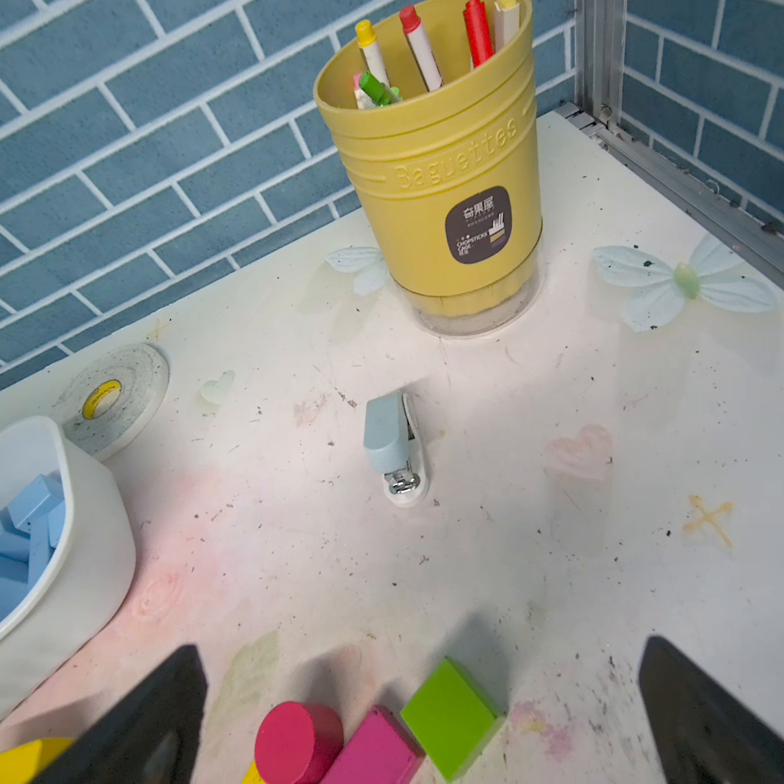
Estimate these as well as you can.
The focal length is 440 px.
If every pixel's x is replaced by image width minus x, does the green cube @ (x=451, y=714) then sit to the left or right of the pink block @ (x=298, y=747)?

left

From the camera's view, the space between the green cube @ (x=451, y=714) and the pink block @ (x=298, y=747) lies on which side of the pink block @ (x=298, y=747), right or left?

right

